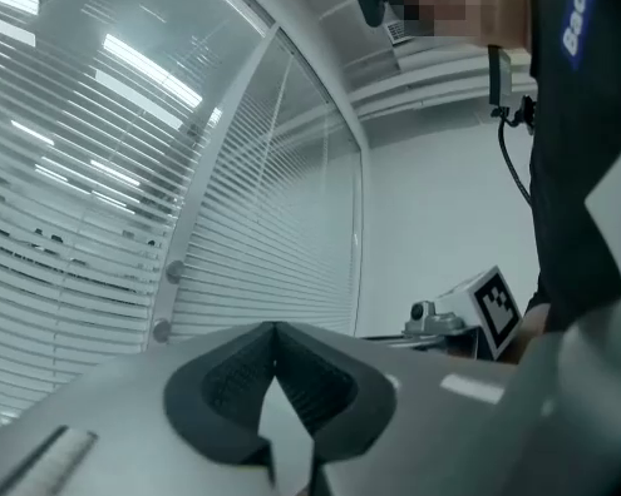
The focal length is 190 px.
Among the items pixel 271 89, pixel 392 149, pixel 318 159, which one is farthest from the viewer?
pixel 392 149

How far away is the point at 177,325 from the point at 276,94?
743 mm

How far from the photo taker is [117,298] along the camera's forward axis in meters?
0.178

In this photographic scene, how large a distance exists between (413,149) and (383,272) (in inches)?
43.13

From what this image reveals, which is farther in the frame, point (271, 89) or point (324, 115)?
point (324, 115)

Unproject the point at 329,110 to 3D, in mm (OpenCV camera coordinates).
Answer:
(131, -770, 922)

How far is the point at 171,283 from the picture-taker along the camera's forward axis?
246 millimetres

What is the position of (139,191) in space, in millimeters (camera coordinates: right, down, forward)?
(-253, -83, 205)

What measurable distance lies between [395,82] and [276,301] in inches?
66.74

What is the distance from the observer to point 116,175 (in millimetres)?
171

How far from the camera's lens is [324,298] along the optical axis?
2.391 feet

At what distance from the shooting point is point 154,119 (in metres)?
0.210

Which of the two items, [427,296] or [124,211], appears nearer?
[124,211]

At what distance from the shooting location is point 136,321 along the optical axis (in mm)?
198

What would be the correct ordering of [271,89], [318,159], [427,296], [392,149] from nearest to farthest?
[271,89] → [318,159] → [427,296] → [392,149]

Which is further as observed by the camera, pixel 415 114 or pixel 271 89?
pixel 415 114

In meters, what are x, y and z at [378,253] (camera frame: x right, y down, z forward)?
(0.444, 0.040, 1.238)

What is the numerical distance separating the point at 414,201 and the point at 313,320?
112.5 centimetres

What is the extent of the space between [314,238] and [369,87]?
1420 mm

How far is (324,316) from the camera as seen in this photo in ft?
2.379

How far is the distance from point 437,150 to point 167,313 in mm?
1915

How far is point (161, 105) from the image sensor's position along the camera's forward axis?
21.4 cm

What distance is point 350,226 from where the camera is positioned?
1.015 m
